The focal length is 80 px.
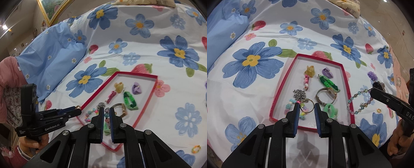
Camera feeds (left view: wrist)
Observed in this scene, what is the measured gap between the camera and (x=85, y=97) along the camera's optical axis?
37.8 centimetres

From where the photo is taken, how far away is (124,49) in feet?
1.641

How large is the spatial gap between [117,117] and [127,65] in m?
0.403

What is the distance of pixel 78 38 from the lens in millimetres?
716

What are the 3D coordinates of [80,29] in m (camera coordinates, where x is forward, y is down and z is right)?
(0.630, -0.516, -0.224)

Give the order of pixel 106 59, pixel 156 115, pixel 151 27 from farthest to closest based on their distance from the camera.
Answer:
pixel 106 59, pixel 151 27, pixel 156 115

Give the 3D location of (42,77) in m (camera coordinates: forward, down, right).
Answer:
(0.590, -0.065, -0.555)

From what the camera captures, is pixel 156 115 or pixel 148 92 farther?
pixel 148 92

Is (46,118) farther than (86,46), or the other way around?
(86,46)

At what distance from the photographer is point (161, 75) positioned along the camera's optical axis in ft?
0.917

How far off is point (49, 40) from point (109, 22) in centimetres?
64.1

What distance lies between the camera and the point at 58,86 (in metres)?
0.570

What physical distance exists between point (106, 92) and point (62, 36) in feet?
2.603

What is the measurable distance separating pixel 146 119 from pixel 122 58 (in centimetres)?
39.8

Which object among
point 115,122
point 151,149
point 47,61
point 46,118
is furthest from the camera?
point 47,61

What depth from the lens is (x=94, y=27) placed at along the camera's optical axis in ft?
1.775

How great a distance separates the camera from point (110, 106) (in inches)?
11.47

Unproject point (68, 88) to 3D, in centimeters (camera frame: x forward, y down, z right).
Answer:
(50.8, 2.7, -23.4)

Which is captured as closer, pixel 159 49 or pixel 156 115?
pixel 156 115

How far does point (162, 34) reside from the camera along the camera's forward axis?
33.3cm

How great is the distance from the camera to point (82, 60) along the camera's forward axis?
2.330ft

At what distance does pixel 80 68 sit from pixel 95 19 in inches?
16.55

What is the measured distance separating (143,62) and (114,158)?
1.390ft
